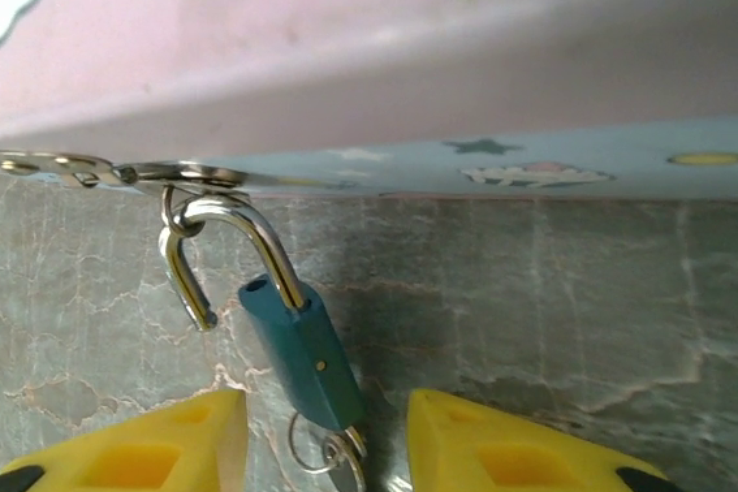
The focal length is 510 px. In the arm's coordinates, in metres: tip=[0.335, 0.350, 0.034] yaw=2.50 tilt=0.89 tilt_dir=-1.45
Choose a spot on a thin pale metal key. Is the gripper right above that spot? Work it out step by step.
Thin pale metal key: pixel (345, 475)
Spot straight below the gripper: (331, 411)
Error right in the picture ≈ -0.008 m (measured parallel to the ground, though from here the point appears right of the landing spot)
Error up in the picture ≈ -0.016 m
Picture right, in the arm's axes = (cos(yaw), sin(yaw)) = (cos(2.50), sin(2.50)) = (-0.801, 0.598)
Picture up, in the arm's axes = (-sin(yaw), cos(yaw)) = (-0.598, -0.801)
Move = error right × picture right + error up × picture up = -0.008 × (-0.801, 0.598) + (-0.016) × (-0.598, -0.801) = (0.016, 0.008) m
Goal = tip + move = (0.335, 0.350) + (0.016, 0.008) = (0.351, 0.358) m
Length of the move = √(0.016² + 0.008²) = 0.018 m
Lined up (within 0.02 m)? 0.018 < 0.02, so yes
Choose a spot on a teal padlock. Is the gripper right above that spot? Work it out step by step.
Teal padlock: pixel (300, 339)
Spot straight below the gripper: (331, 411)
Error right in the picture ≈ 0.001 m
Error up in the picture ≈ 0.014 m
Picture right, in the arm's axes = (cos(yaw), sin(yaw)) = (cos(2.50), sin(2.50)) = (-0.801, 0.598)
Picture up, in the arm's axes = (-sin(yaw), cos(yaw)) = (-0.598, -0.801)
Move = error right × picture right + error up × picture up = 0.001 × (-0.801, 0.598) + 0.014 × (-0.598, -0.801) = (-0.009, -0.011) m
Goal = tip + move = (0.335, 0.350) + (-0.009, -0.011) = (0.326, 0.339) m
Length of the move = √((-0.009)² + (-0.011)²) = 0.014 m
Lined up (within 0.02 m)? 0.014 < 0.02, so yes
